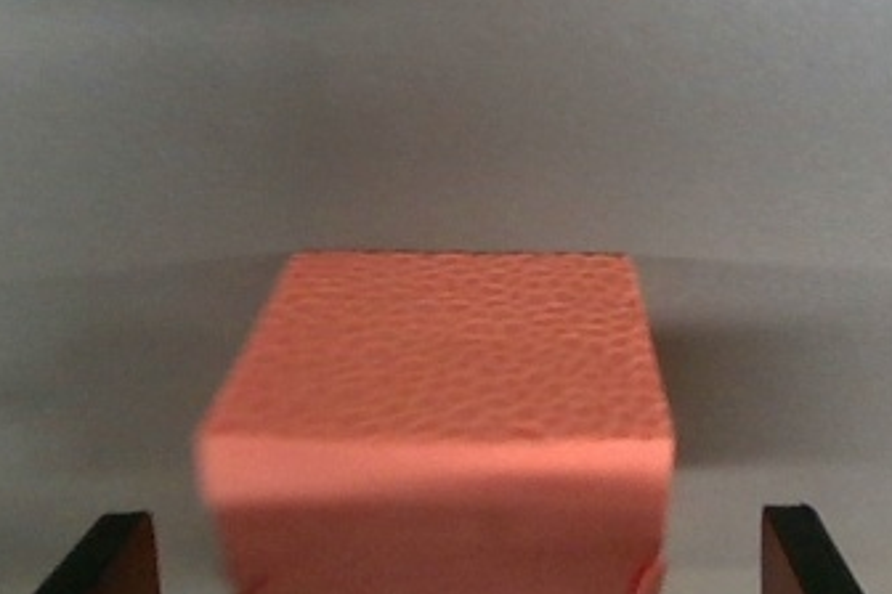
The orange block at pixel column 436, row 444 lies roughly 4.4 centimeters from the fingertips.
